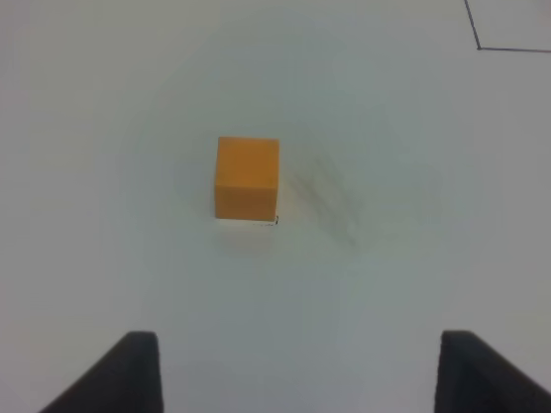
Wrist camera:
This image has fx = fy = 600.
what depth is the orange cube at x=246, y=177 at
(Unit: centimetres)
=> About 29.1cm
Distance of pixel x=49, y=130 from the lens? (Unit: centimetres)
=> About 34.9cm
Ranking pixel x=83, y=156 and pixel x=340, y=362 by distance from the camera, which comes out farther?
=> Pixel x=83, y=156
